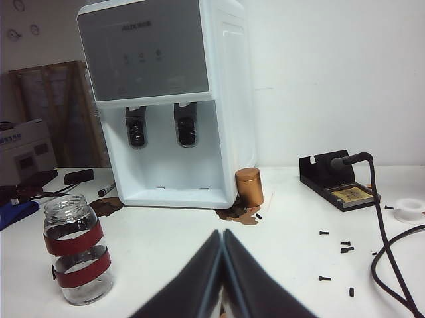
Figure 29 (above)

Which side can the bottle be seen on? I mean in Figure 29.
left

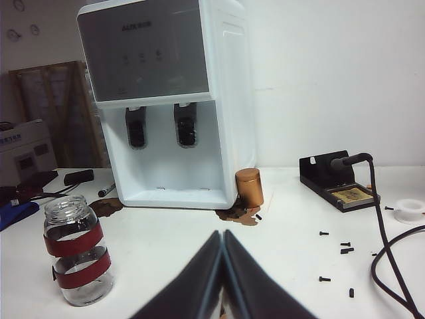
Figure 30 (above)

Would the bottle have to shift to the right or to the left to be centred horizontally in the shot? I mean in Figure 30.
right

